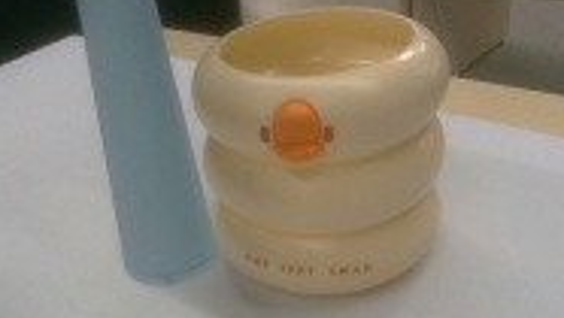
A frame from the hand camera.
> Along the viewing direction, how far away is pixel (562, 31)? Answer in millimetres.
That's 2348 mm.
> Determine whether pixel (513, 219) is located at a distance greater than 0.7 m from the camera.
nope
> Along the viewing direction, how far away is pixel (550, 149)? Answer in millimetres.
The depth is 384 mm.
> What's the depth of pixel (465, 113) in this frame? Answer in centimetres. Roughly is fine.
Pixel (465, 113) sits about 47 cm away.
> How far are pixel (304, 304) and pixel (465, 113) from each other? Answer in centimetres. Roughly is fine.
The distance is about 24 cm.
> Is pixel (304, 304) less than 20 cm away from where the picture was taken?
nope
